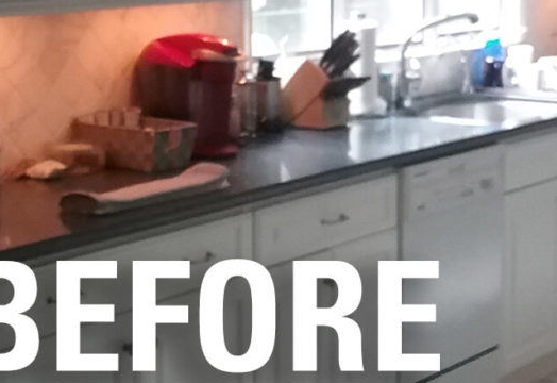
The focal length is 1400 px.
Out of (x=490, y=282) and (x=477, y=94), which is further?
(x=477, y=94)

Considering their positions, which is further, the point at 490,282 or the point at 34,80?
the point at 490,282

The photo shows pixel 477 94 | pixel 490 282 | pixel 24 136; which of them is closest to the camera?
pixel 24 136

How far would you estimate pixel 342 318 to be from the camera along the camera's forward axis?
3828 millimetres

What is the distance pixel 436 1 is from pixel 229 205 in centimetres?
223

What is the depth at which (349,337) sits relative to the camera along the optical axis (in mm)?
3867

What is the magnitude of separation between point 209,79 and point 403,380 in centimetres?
105

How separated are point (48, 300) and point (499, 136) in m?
1.98

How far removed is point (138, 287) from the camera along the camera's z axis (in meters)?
3.15

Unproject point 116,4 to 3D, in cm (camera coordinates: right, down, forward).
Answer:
(-41, -47, 352)

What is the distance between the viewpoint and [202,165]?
11.4 feet

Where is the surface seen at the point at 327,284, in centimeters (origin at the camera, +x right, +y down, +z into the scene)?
(13, 25, 375)

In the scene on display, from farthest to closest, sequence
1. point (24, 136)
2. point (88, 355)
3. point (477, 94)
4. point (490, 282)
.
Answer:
1. point (477, 94)
2. point (490, 282)
3. point (24, 136)
4. point (88, 355)

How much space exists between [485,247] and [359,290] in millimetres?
716

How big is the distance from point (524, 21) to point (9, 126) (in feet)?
9.67

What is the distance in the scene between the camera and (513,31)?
5.88m

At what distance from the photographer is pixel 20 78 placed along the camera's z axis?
11.9ft

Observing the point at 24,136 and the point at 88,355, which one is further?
the point at 24,136

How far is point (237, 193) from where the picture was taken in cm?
338

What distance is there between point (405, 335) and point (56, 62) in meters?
1.27

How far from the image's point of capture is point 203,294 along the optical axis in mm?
3343

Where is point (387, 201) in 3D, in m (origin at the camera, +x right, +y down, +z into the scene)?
(0.30, 0.03, 3.97)

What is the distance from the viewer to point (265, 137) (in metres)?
4.26
